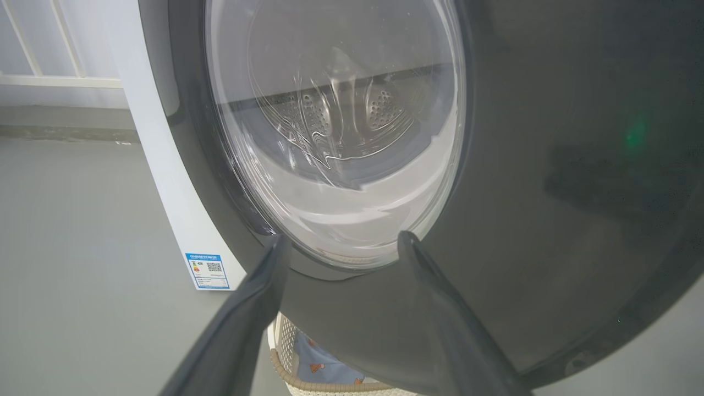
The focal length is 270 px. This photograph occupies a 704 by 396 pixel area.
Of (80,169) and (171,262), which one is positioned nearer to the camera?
(171,262)

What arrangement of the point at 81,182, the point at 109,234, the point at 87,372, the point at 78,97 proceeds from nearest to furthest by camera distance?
the point at 87,372 < the point at 109,234 < the point at 81,182 < the point at 78,97

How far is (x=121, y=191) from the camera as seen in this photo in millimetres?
845

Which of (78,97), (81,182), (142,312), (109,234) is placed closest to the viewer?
(142,312)

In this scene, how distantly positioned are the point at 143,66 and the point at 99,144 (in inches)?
43.08

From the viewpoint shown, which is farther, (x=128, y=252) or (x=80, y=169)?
(x=80, y=169)

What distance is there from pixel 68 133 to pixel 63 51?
30.8 cm

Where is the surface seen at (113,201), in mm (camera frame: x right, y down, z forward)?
(-721, 21, 794)

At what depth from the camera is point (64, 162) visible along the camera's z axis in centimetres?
93.9

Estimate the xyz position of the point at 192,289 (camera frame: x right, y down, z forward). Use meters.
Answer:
(-0.345, 0.206, 0.582)

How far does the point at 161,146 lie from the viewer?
38.3 centimetres

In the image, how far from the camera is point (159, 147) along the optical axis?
0.384 metres

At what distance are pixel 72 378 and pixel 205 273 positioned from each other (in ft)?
0.839

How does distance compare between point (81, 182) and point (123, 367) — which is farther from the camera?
point (81, 182)

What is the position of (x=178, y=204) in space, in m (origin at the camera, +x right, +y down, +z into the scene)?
(-0.285, 0.017, 0.442)

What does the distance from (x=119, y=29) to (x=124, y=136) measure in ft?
3.412

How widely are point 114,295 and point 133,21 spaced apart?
0.540 metres

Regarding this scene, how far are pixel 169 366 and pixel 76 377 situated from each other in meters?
0.147

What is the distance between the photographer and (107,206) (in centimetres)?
77.6

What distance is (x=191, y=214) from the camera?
453mm

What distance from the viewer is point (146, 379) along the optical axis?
17.04 inches

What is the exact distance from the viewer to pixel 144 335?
490 mm

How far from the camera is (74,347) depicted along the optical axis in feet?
1.489
